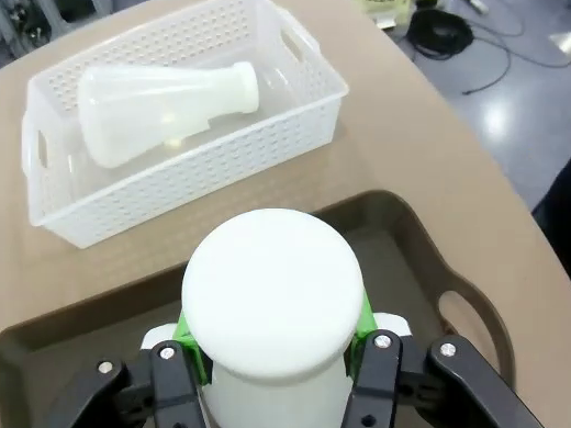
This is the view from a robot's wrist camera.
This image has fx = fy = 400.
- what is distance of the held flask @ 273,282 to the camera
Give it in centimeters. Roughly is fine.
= 11
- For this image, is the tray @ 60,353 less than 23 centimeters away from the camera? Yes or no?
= no
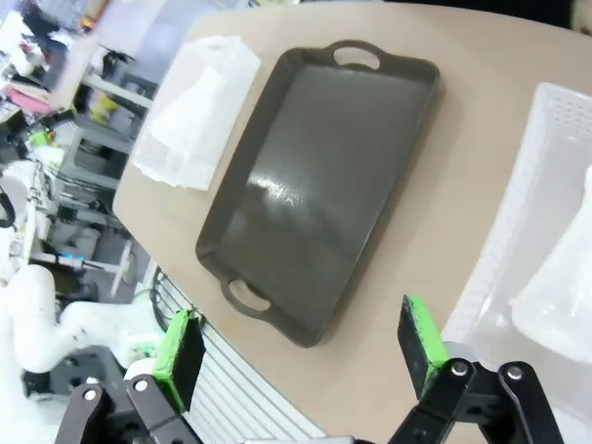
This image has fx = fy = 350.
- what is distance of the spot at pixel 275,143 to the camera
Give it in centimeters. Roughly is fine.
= 55
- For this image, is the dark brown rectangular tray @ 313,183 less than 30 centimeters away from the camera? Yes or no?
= no
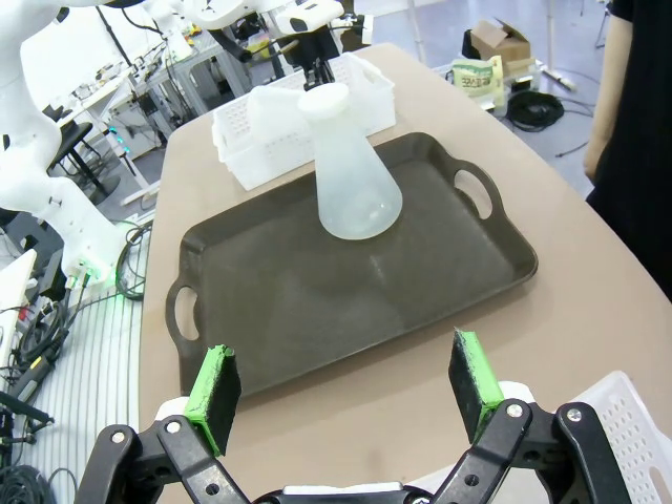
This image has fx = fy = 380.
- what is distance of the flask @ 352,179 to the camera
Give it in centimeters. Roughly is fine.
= 40
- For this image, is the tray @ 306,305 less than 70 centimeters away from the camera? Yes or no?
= yes
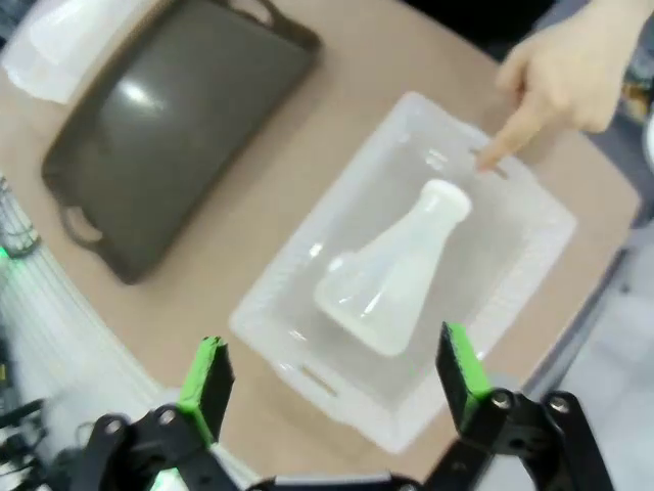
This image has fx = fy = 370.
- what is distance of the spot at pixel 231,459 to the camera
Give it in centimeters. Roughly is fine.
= 58
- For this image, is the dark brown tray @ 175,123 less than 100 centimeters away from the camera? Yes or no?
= yes
